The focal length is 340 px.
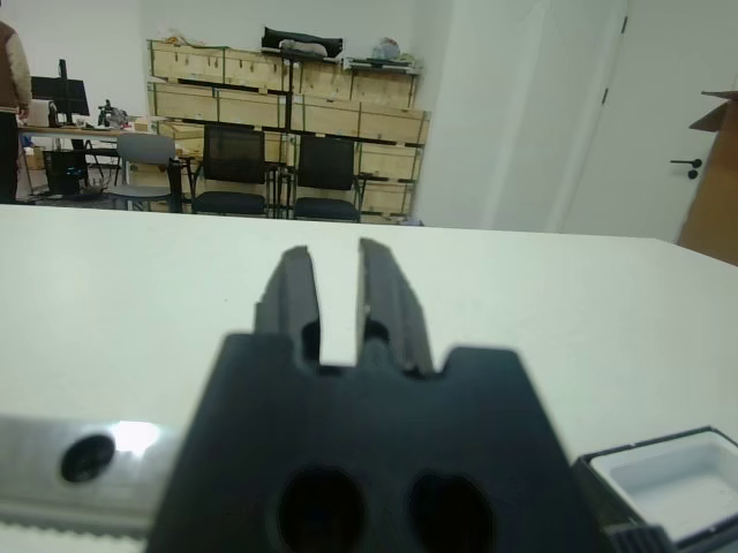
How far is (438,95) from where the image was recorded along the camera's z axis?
286.9 centimetres

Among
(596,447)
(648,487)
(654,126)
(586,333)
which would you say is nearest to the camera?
(648,487)

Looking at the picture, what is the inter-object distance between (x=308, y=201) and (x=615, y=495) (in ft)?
9.261

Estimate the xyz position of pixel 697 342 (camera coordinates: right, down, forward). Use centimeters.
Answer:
(37.0, 6.9, 35.4)

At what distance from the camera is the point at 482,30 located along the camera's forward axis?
8.847ft

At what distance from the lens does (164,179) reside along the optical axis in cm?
247.8

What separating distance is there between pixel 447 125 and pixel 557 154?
1.006 metres

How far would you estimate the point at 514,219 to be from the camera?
3.184 meters

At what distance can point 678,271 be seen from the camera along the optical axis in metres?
0.587

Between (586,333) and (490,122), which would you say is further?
(490,122)

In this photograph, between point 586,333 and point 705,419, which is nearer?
point 705,419

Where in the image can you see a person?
(12, 103)

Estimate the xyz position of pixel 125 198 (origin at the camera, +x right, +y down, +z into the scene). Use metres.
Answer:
(-1.393, -0.492, 2.081)

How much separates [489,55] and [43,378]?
342.8cm

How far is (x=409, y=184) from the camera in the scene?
3213mm

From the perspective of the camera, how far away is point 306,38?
9.816 feet

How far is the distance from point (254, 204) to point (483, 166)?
2025 mm

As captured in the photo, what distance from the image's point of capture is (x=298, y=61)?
302.7cm
